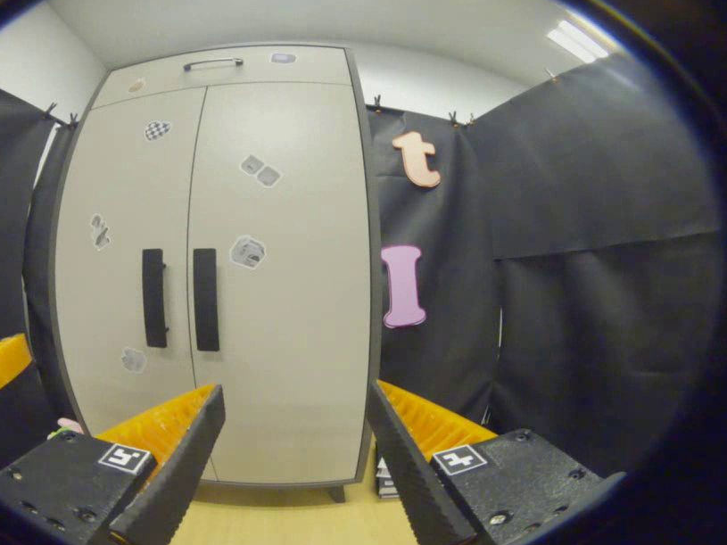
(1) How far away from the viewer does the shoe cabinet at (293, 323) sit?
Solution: roughly 0.371 m
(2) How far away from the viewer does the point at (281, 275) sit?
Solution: roughly 0.366 m
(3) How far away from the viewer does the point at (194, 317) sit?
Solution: roughly 0.305 m
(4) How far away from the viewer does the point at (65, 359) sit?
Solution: roughly 0.254 m
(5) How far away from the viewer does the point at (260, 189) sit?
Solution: roughly 0.360 m
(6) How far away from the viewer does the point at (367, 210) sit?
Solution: roughly 0.400 m
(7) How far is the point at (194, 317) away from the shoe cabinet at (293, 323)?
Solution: roughly 0.132 m
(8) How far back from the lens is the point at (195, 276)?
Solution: roughly 0.306 m
